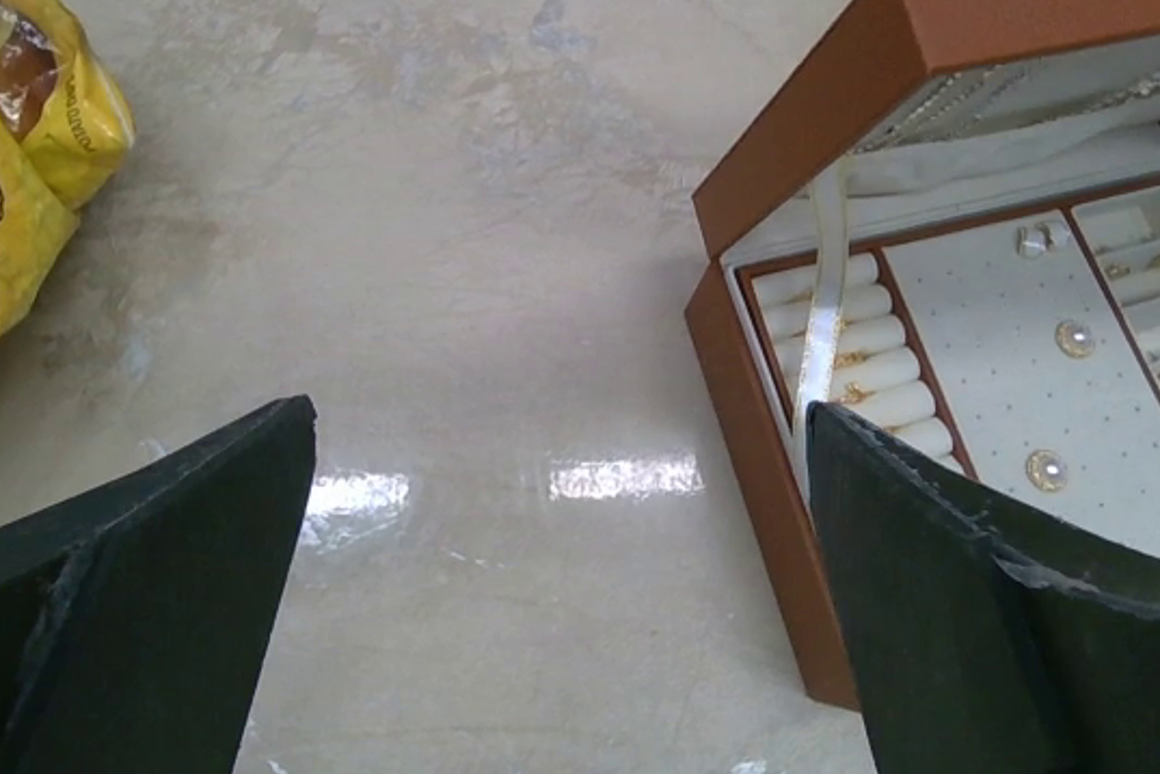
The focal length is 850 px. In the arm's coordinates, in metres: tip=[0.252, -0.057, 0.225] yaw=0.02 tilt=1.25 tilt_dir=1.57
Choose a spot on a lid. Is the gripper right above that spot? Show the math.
Lid: pixel (1037, 44)
Spot straight below the gripper: (532, 545)
Gap right in the image ≈ 0.106 m
Gap up in the image ≈ 0.087 m
Image right, in the arm's axes = (cos(yaw), sin(yaw)) = (cos(0.02), sin(0.02)) = (1.000, 0.020)
Image up, in the arm's axes = (-sin(yaw), cos(yaw)) = (-0.020, 1.000)
Move = gap right × image right + gap up × image up = 0.106 × (1.000, 0.020) + 0.087 × (-0.020, 1.000) = (0.104, 0.089) m
New position = tip + move = (0.252, -0.057) + (0.104, 0.089) = (0.356, 0.032) m
Distance to move = √(0.104² + 0.089²) = 0.137 m
Lined up (within 0.02 m)? 0.137 ≥ 0.02, so no
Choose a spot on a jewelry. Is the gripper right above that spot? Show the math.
Jewelry: pixel (1072, 336)
Spot straight below the gripper: (532, 545)
Gap right in the image ≈ 0.214 m
Gap up in the image ≈ 0.077 m
Image right, in the arm's axes = (cos(yaw), sin(yaw)) = (cos(0.02), sin(0.02)) = (1.000, 0.020)
Image up, in the arm's axes = (-sin(yaw), cos(yaw)) = (-0.020, 1.000)
Move = gap right × image right + gap up × image up = 0.214 × (1.000, 0.020) + 0.077 × (-0.020, 1.000) = (0.212, 0.081) m
New position = tip + move = (0.252, -0.057) + (0.212, 0.081) = (0.464, 0.024) m
Distance to move = √(0.212² + 0.081²) = 0.227 m
Lined up (within 0.02 m)? 0.227 ≥ 0.02, so no
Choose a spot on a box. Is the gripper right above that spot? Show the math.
Box: pixel (1029, 303)
Spot straight below the gripper: (532, 545)
Gap right in the image ≈ 0.198 m
Gap up in the image ≈ 0.090 m
Image right, in the arm's axes = (cos(yaw), sin(yaw)) = (cos(0.02), sin(0.02)) = (1.000, 0.020)
Image up, in the arm's axes = (-sin(yaw), cos(yaw)) = (-0.020, 1.000)
Move = gap right × image right + gap up × image up = 0.198 × (1.000, 0.020) + 0.090 × (-0.020, 1.000) = (0.196, 0.094) m
New position = tip + move = (0.252, -0.057) + (0.196, 0.094) = (0.448, 0.037) m
Distance to move = √(0.196² + 0.094²) = 0.217 m
Lined up (within 0.02 m)? 0.217 ≥ 0.02, so no
